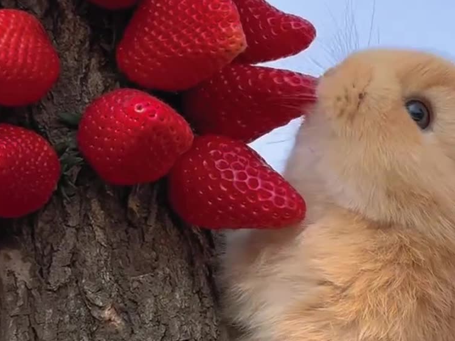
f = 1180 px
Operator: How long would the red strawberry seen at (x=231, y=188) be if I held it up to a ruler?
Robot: About 1.7 inches, I think.
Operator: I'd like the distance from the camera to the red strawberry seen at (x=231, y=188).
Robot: It's roughly 14.0 inches from the lens.
